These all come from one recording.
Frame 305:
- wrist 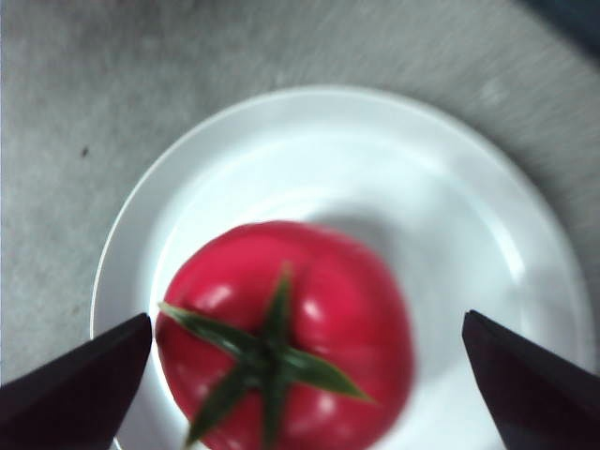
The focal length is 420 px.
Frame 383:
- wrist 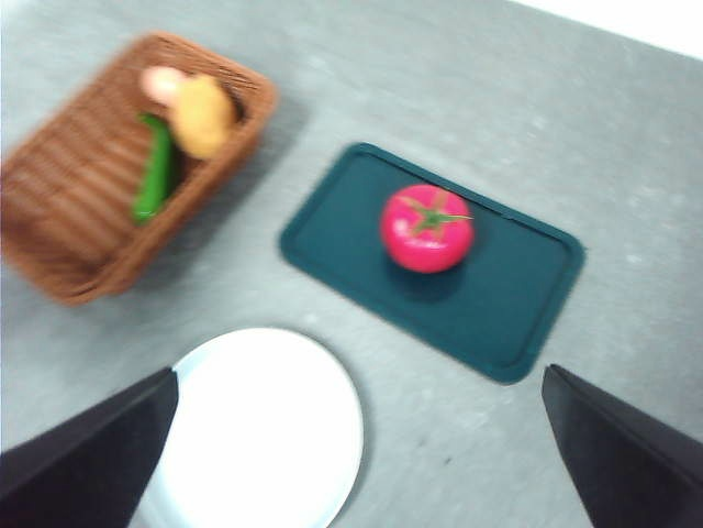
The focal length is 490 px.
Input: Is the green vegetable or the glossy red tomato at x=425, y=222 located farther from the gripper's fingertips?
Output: The green vegetable.
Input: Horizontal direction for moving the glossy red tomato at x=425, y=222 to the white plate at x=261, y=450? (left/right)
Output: Left.
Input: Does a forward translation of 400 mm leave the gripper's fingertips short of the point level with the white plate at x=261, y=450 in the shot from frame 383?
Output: No.
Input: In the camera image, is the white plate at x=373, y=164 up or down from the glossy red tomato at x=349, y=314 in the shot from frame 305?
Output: Up.
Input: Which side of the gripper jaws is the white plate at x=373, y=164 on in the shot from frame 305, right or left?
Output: Right.
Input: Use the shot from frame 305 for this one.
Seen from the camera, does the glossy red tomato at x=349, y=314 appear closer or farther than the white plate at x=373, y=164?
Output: Closer.
